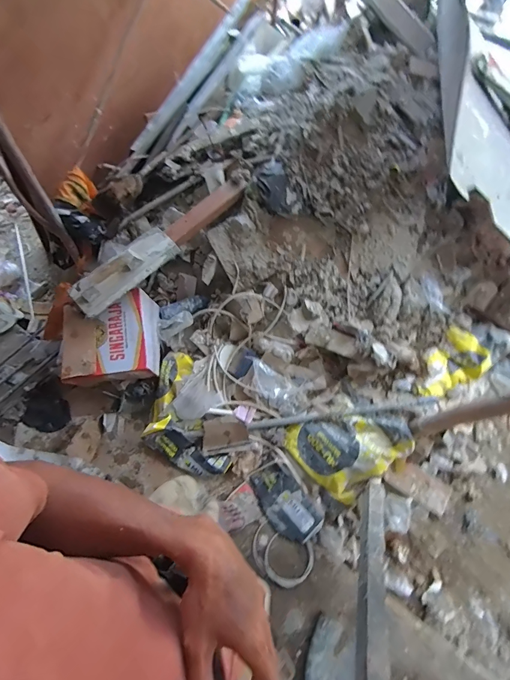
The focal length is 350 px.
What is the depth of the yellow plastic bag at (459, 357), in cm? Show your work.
Edges: (474, 335), (421, 396)
Actual size ≈ 35.1 cm
Apparent size = √((474 − 421)² + (396 − 335)²) = 81 px
Distance = focal length × actual size ÷ apparent size = 350 × 35.1 ÷ 81 = 151.7 cm
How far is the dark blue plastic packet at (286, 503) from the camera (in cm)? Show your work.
Edges: (256, 471), (311, 539)
Actual size ≈ 33.0 cm
Apparent size = √((311 − 256)² + (539 − 471)²) = 87 px
Distance = focal length × actual size ÷ apparent size = 350 × 33.0 ÷ 87 = 132.8 cm
